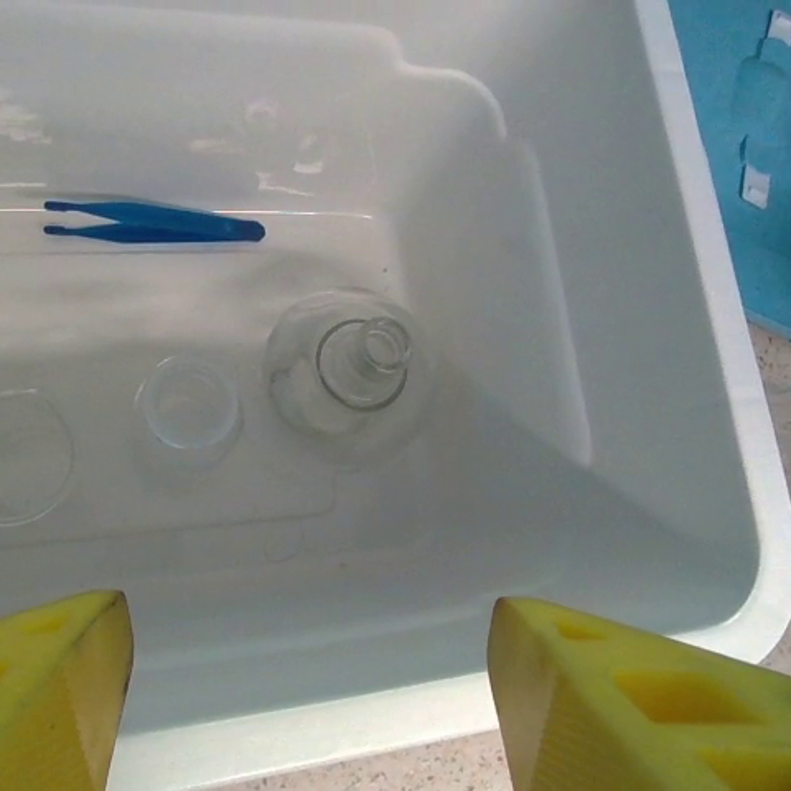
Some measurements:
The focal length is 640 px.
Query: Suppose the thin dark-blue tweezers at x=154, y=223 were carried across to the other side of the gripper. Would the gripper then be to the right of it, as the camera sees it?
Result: No.
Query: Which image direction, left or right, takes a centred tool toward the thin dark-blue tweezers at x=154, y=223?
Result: Left.
